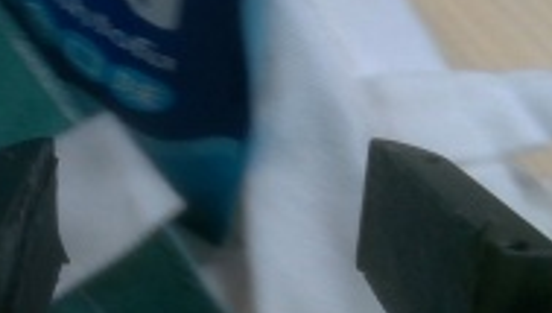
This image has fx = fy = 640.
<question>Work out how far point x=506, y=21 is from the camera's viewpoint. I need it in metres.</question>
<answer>0.305 m</answer>
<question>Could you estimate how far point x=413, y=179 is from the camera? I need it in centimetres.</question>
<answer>9.3 cm</answer>
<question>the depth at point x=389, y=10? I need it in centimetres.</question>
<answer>28.2 cm</answer>
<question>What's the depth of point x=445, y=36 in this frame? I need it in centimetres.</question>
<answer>29.3 cm</answer>
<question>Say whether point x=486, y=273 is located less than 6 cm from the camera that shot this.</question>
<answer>Nope</answer>
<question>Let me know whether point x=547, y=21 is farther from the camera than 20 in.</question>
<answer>Nope</answer>
